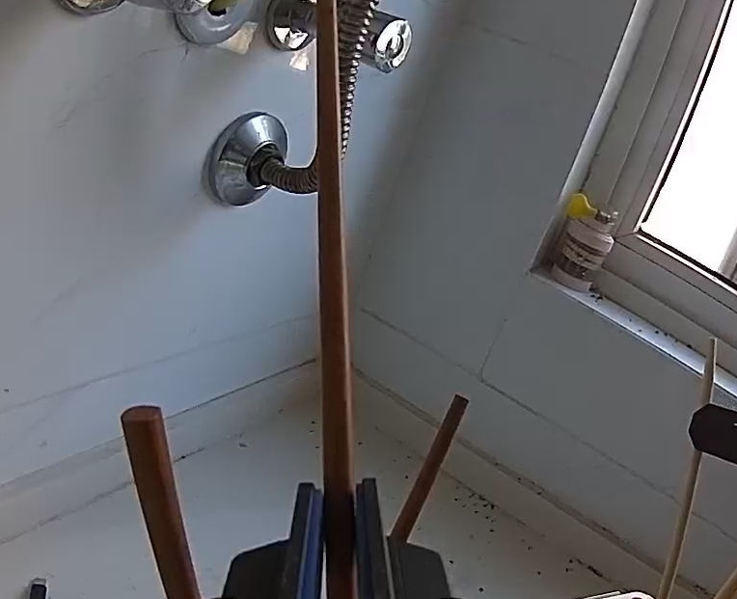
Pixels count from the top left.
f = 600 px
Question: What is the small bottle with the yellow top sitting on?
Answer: the window sill

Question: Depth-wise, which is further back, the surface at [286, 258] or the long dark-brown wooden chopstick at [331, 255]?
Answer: The surface at [286, 258]

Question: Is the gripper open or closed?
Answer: The gripper is nearly closed.

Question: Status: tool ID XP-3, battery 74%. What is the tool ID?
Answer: XP-3

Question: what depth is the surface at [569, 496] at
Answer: Approx. 520 millimeters

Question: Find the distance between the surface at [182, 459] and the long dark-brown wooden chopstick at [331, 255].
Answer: Approx. 380 millimeters

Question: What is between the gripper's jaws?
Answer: a long brown wooden stick

